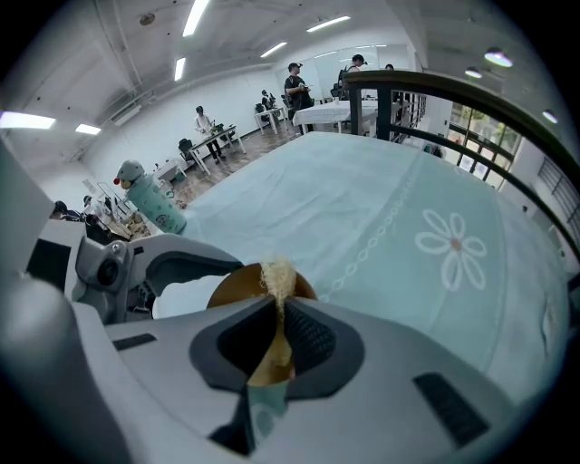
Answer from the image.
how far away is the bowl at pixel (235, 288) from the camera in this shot 14.7 centimetres.
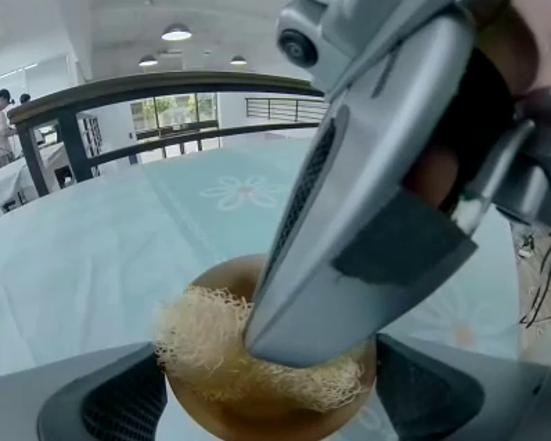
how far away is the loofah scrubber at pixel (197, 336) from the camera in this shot 9.0 centimetres.
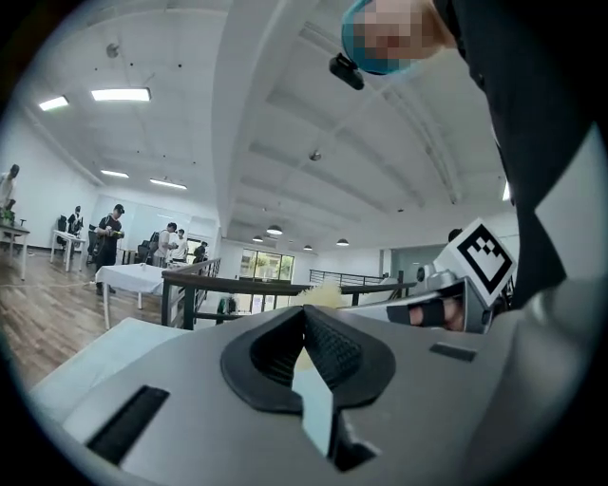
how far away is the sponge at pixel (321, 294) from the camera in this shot 15.7 centimetres.
